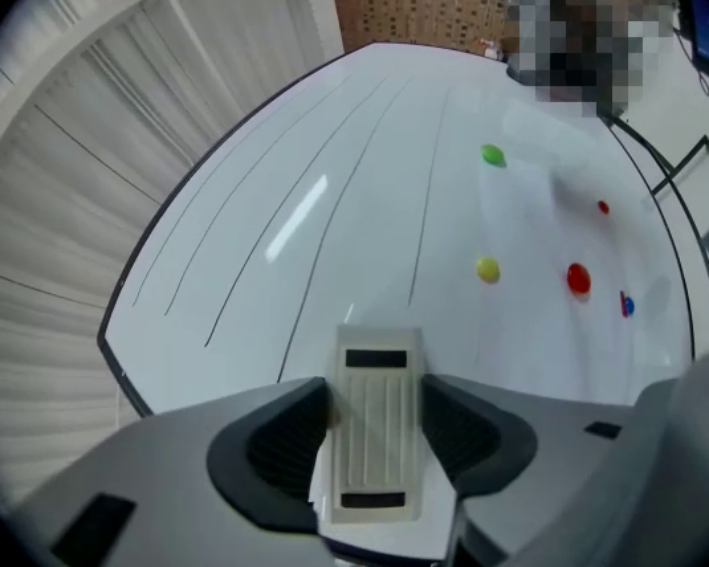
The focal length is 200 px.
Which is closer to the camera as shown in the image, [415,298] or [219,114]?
[415,298]

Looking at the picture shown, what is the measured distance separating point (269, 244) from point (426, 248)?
0.157 metres

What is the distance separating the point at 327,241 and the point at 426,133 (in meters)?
0.216

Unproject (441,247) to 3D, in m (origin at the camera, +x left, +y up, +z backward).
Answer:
(-0.079, 0.033, -0.168)

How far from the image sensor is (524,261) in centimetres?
14.6

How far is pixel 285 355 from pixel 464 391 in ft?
0.444

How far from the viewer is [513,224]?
0.527ft

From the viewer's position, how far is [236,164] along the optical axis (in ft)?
0.896

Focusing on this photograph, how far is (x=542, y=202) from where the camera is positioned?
0.164 metres

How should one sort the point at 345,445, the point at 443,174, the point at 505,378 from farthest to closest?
1. the point at 443,174
2. the point at 505,378
3. the point at 345,445

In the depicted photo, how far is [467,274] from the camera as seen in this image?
0.508ft

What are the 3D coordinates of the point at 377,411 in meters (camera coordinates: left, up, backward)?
(-0.012, -0.073, -0.103)

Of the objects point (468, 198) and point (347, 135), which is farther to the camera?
point (347, 135)

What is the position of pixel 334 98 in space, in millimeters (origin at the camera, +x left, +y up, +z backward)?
(48, 364, -308)

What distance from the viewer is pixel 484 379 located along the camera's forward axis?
12.4 centimetres

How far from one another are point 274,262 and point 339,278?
0.229 ft

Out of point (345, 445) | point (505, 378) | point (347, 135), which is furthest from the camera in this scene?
point (347, 135)

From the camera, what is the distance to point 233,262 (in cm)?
20.2

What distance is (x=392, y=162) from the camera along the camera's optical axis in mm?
215

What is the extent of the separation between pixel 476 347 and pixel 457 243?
93mm

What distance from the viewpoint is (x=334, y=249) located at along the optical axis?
0.185 metres

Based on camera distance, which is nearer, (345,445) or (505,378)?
(345,445)

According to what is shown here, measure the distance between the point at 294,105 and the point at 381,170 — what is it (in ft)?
1.006
